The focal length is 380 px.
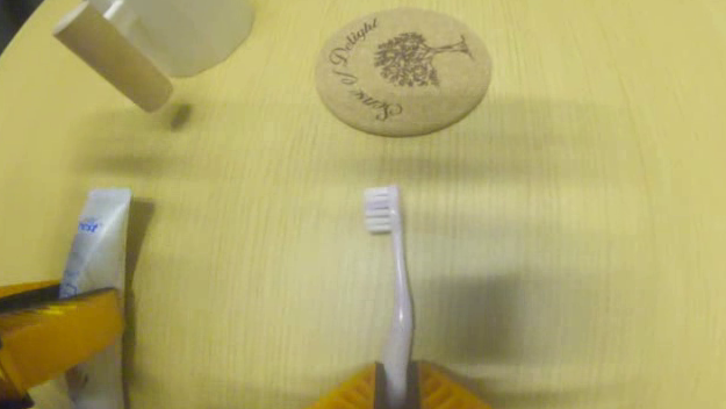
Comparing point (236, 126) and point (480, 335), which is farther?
point (236, 126)

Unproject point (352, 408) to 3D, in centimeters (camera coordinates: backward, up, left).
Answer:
(-10.4, -7.4, 0.5)

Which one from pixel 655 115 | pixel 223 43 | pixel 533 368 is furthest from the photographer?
pixel 223 43

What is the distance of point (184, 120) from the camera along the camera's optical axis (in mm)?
191

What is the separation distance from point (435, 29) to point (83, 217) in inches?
8.51

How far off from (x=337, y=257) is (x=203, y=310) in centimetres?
7.1

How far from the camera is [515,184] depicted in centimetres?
15.3

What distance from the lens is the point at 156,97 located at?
0.157 m

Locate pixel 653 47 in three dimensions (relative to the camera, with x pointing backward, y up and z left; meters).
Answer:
(-0.162, 0.117, -0.180)

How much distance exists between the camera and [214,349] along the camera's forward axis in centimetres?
15.2

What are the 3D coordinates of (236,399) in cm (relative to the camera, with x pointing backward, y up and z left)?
(-14.3, -10.0, 6.1)

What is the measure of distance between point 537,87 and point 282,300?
16.7cm

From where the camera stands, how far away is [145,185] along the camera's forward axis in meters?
0.183

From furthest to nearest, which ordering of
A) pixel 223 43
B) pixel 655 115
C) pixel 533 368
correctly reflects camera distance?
1. pixel 223 43
2. pixel 655 115
3. pixel 533 368

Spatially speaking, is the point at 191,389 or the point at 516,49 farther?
the point at 516,49

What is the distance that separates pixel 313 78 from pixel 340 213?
8.4 cm

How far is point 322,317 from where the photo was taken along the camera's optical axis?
5.87 inches

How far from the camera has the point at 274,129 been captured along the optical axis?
179mm

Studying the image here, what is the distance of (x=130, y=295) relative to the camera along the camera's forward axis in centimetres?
16.6

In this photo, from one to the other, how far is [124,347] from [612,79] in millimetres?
314

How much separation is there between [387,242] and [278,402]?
0.096 metres

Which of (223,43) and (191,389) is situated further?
(223,43)

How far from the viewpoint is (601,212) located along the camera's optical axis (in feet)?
0.467
